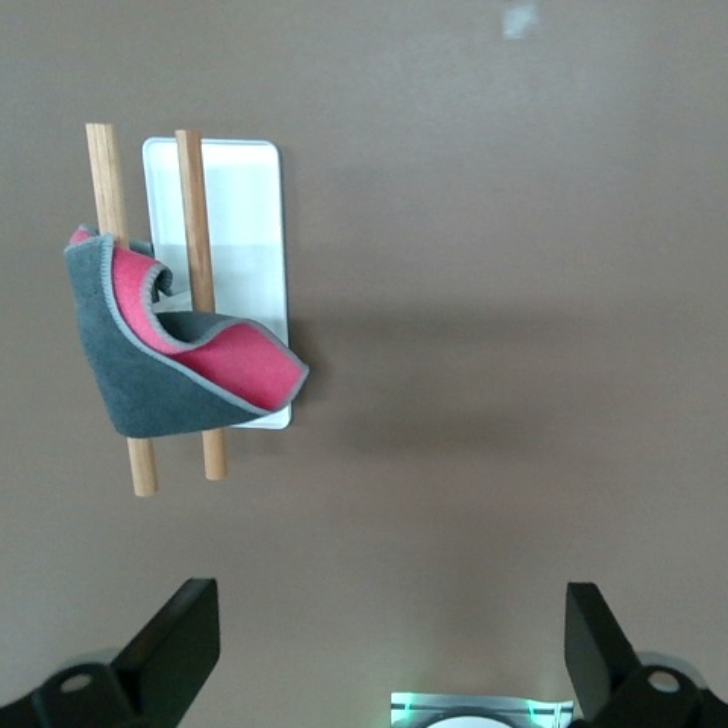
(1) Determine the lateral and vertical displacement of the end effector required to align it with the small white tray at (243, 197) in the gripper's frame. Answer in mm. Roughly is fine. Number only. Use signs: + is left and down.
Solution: 141, -173
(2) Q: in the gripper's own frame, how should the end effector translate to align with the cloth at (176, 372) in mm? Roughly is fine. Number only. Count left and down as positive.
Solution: 145, -44
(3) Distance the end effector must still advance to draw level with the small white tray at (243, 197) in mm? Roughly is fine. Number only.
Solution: 319
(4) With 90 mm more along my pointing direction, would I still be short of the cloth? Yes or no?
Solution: yes
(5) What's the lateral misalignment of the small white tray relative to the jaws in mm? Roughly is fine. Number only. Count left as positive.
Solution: 141
